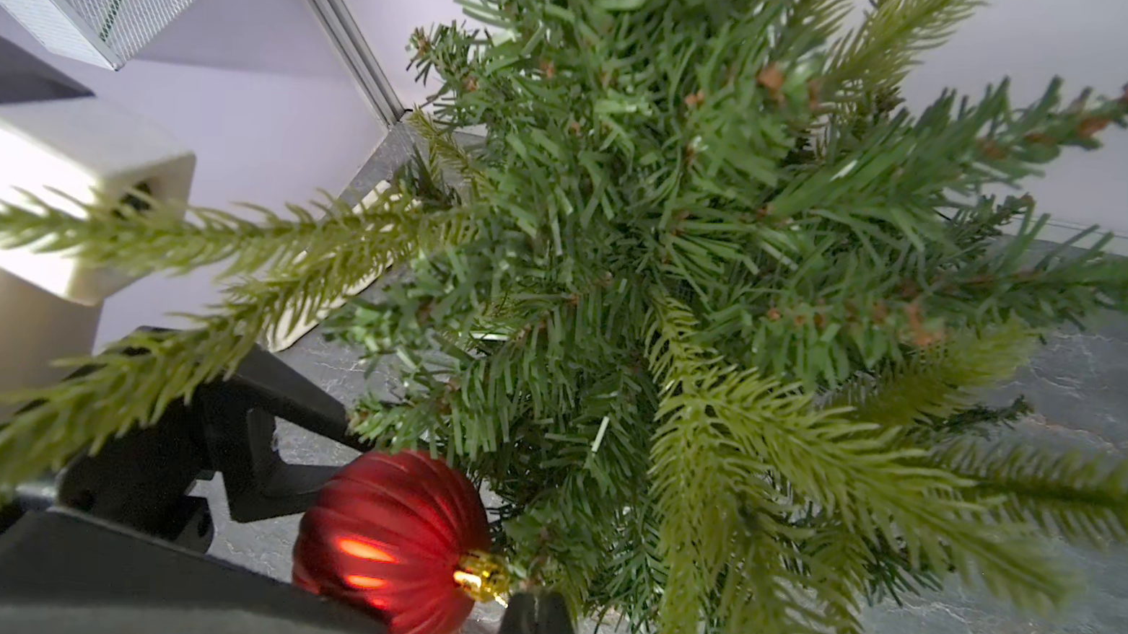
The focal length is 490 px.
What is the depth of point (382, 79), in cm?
74.5
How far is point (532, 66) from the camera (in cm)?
12.9
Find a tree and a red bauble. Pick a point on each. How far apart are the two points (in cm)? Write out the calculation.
Tree: pixel (720, 291), depth: about 14.6 cm
Red bauble: pixel (392, 528), depth: about 12.6 cm
Gap in the image plane: about 11.1 cm
Depth gap = 14.6 - 12.6 = 2.0 cm
Straight-line distance = sqrt(gap in the image plane^2 + depth gap^2) = sqrt(11.1^2 + 2.0^2) = 11.3 cm
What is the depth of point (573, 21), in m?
0.10
